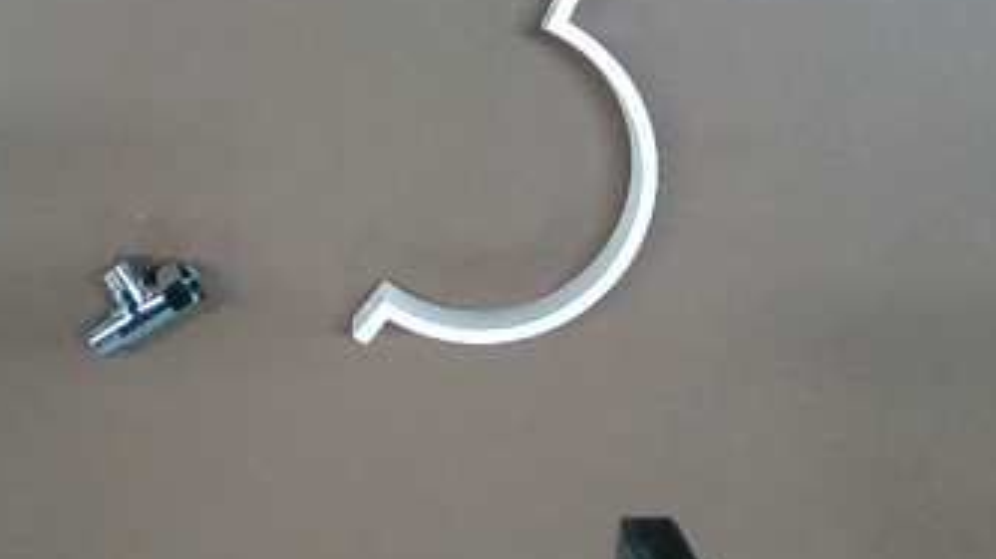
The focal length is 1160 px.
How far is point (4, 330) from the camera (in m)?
0.565
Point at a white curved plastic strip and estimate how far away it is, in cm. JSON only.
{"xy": [453, 324], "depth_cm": 55.0}
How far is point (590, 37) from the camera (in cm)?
54.0
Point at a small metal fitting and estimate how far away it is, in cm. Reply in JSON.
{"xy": [148, 294], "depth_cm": 54.7}
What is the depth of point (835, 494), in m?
0.569
